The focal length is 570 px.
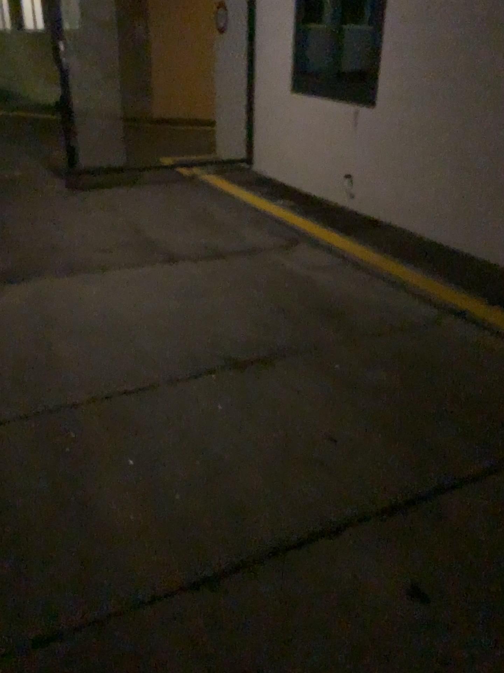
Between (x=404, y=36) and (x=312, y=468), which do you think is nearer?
(x=312, y=468)

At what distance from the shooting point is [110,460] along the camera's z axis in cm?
218

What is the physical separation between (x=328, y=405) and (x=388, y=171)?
3040mm

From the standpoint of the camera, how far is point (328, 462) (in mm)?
2172

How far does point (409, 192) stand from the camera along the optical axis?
475 cm

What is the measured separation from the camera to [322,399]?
8.49 ft

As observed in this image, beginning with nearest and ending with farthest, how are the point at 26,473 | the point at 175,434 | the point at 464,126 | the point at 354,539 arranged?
the point at 354,539
the point at 26,473
the point at 175,434
the point at 464,126

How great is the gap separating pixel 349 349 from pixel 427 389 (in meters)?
0.52

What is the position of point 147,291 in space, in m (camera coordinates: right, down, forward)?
(-0.71, -0.25, 3.86)

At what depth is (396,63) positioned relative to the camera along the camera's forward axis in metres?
4.64

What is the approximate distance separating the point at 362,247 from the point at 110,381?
2751 mm

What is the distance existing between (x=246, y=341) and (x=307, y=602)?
1.71m

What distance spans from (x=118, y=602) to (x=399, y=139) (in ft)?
13.9

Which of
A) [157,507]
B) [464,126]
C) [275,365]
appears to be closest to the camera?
[157,507]

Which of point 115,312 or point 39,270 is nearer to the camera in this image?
point 115,312

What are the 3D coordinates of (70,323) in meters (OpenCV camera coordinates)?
(-1.07, -0.03, 3.37)

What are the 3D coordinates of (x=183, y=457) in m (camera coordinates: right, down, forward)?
(-0.26, 0.50, 2.20)

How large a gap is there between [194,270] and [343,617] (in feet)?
10.1

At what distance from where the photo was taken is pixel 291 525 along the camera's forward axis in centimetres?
187

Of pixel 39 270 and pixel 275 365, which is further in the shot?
pixel 39 270

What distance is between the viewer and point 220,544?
70.8 inches

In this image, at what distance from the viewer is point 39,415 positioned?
8.15 ft

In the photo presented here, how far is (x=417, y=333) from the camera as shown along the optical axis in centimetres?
325
